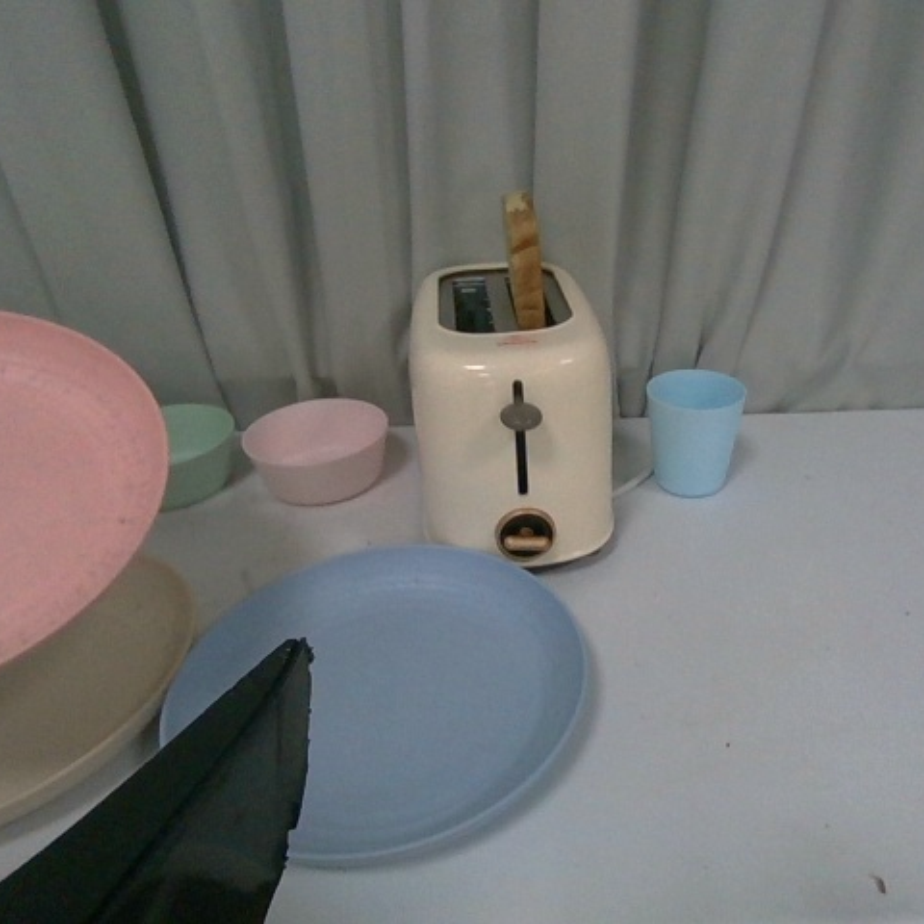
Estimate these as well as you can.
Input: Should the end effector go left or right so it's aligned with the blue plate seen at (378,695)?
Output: Left.
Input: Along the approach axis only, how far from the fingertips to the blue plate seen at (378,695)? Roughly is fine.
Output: 0.24 meters.
